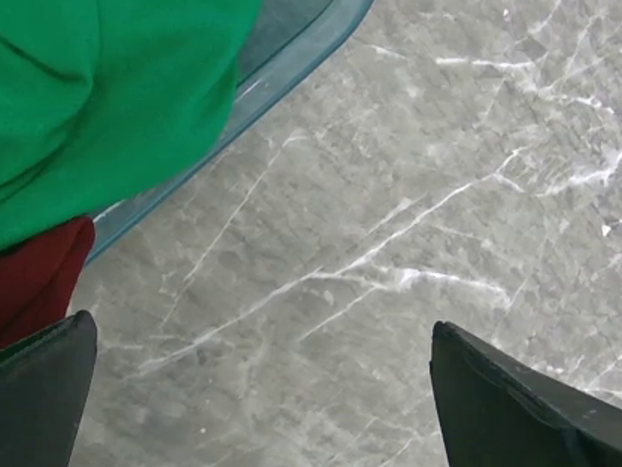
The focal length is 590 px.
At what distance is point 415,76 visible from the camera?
1.148 feet

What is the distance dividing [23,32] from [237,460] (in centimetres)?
23.2

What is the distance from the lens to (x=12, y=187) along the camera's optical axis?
0.167m

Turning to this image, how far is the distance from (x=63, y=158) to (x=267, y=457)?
20.9 cm

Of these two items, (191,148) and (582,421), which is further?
(191,148)

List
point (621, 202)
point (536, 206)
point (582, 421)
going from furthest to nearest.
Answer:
point (621, 202)
point (536, 206)
point (582, 421)

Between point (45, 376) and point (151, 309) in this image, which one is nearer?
point (45, 376)

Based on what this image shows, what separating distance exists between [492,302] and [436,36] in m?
0.173

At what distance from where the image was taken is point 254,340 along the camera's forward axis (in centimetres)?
30.8

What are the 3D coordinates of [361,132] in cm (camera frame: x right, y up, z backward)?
(2.8, 5.7, -33.4)

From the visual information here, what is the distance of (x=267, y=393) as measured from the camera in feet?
1.028

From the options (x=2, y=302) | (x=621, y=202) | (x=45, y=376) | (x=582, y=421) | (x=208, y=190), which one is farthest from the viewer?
(x=621, y=202)

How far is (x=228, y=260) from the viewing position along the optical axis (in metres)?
0.299

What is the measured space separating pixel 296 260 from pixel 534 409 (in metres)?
0.232

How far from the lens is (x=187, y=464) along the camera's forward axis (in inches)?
11.52

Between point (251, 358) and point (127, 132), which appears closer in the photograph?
point (127, 132)

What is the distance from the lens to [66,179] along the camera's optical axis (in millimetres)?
173

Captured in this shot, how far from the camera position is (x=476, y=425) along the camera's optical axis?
11.4cm

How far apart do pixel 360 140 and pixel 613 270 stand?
0.248 meters

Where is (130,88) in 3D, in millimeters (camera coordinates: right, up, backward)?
(-58, 46, -186)

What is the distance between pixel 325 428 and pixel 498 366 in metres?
0.242

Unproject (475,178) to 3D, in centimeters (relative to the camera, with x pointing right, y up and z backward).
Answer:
(10.4, 3.5, -37.7)

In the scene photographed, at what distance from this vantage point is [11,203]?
16.3 cm
